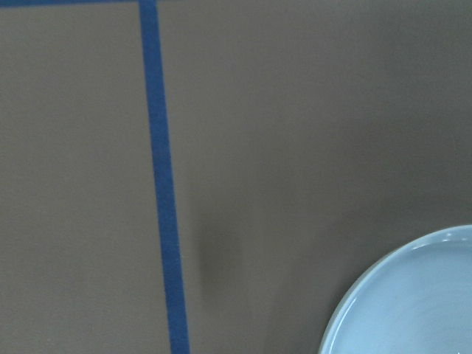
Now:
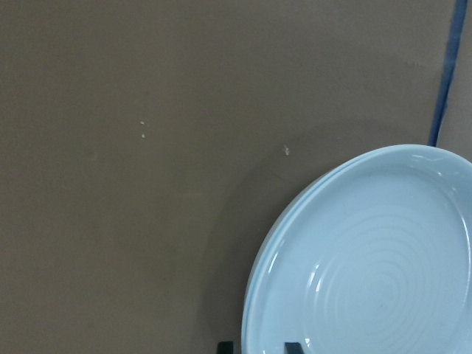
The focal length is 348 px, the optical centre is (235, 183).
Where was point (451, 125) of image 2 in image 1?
out of view
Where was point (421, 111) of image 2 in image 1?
out of view
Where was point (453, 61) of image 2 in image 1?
out of view
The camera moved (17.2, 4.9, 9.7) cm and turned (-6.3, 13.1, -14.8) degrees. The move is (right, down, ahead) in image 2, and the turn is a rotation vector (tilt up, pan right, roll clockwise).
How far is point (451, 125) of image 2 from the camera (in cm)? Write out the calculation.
Match in image 1: out of view, so can't triangulate
Estimated depth ~ 22.1 cm
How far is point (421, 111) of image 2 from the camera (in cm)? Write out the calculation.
Match in image 1: out of view, so can't triangulate
Estimated depth ~ 21.1 cm
